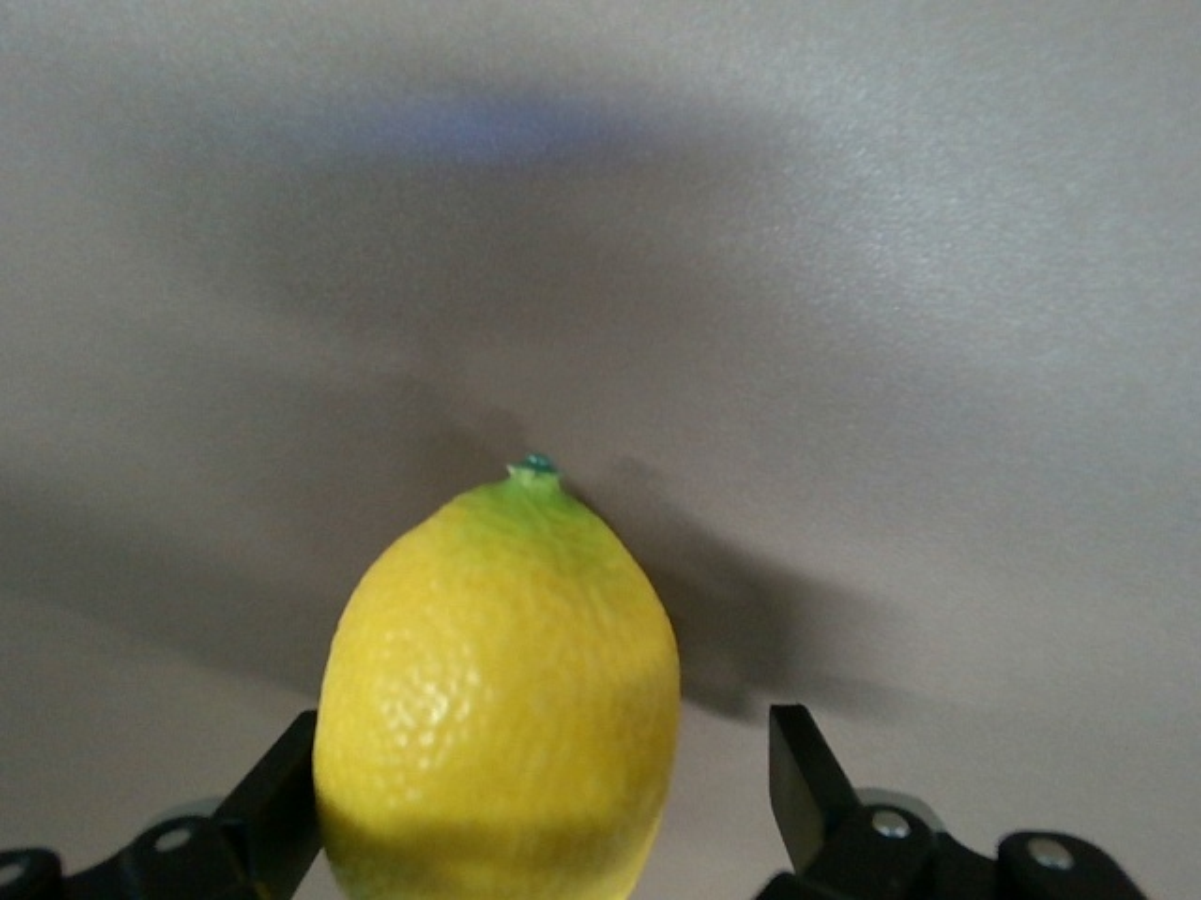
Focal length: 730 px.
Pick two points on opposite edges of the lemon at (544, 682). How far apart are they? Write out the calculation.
Actual span: about 6.2 cm
Endpoints: (323, 682), (680, 682)
Span in pixels = 680 - 323 = 357 px
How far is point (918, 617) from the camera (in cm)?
14.4
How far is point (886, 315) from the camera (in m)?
0.126
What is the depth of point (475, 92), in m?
0.120
